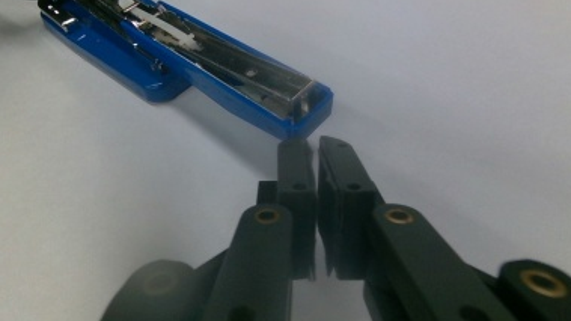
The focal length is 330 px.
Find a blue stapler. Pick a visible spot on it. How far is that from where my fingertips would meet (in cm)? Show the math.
Where the fingertips would meet: at (308, 168), depth ≈ 11.2 cm
Blue stapler: at (164, 53), depth ≈ 15.0 cm
Forward = object depth - fingertip depth = 15.0 - 11.2 = 3.8 cm
Right of the fingertips ≈ -6.3 cm
Down from the fingertips ≈ -5.0 cm
Distance = √(forward² + right² + down²) = √(3.8² + (-6.3)² + (-5.0)²) = 8.9 cm
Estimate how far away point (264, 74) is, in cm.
12.6
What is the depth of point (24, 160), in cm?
15.4
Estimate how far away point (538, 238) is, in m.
0.12
